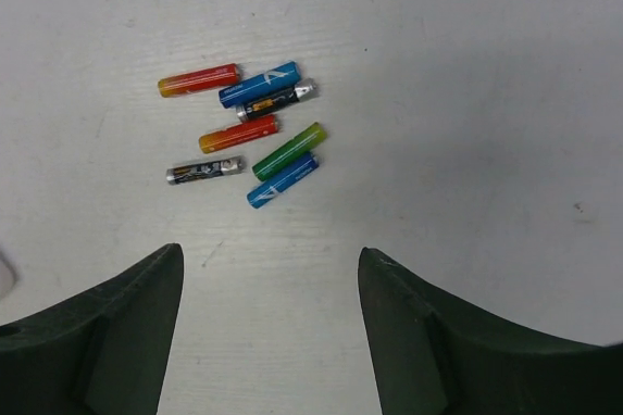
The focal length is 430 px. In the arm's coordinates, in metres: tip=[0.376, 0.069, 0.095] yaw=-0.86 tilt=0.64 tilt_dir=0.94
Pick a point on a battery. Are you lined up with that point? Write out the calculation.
Battery: at (304, 89)
Spot straight below the gripper: (298, 195)
Gap right in the picture ≈ 0.003 m
Gap up in the picture ≈ 0.057 m
Picture right, in the arm's axes = (cos(yaw), sin(yaw)) = (cos(-0.86), sin(-0.86)) = (0.652, -0.758)
Picture up, in the arm's axes = (-sin(yaw), cos(yaw)) = (0.758, 0.652)
Move = gap right × picture right + gap up × picture up = 0.003 × (0.652, -0.758) + 0.057 × (0.758, 0.652) = (0.045, 0.035) m
Target = tip + move = (0.376, 0.069) + (0.045, 0.035) = (0.421, 0.104) m
Length of the move = √(0.045² + 0.035²) = 0.057 m
Lined up (within 0.02 m)? 0.057 ≥ 0.02, so no
